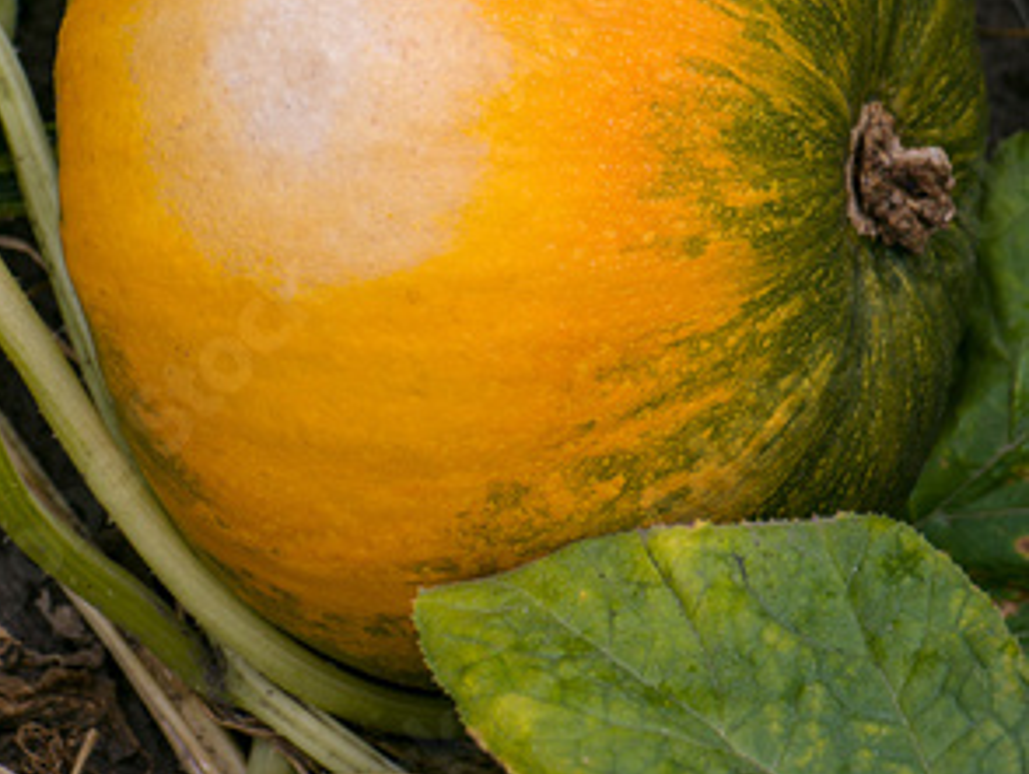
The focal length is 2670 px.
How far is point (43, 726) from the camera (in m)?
0.842
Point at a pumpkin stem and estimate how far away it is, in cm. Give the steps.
Pixel: (897, 183)
Edges: (862, 110), (925, 246)
Size in pixels = sqrt((925 - 862)^2 + (246 - 110)^2) = 150 px
True size: about 4.4 cm
Depth = focal length * true size / size in pixels = 2670 * 4.4 / 150 = 78.3 cm
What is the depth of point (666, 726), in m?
0.692
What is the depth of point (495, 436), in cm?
73.0
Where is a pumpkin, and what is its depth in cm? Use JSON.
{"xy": [512, 138], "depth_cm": 71.1}
